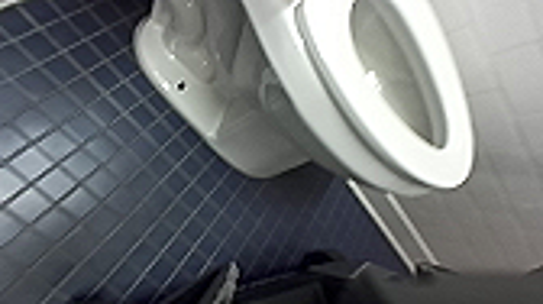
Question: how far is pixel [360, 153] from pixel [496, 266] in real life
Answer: A string stretched from pixel [496, 266] to pixel [360, 153] would measure 93.2 centimeters.

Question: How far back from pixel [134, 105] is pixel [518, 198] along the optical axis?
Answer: Relative to the camera, pixel [518, 198] is deeper than pixel [134, 105] by 12.2 centimeters.

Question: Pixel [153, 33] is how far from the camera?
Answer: From the viewpoint of this photo, pixel [153, 33] is 65.5 centimeters away.

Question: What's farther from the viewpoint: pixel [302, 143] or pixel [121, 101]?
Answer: As for pixel [302, 143] and pixel [121, 101], the farther away is pixel [121, 101].

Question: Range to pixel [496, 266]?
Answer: Pixel [496, 266] is at a depth of 96.7 centimeters.

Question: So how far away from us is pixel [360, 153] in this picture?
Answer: By my estimate, pixel [360, 153] is 40.2 centimeters from the camera.

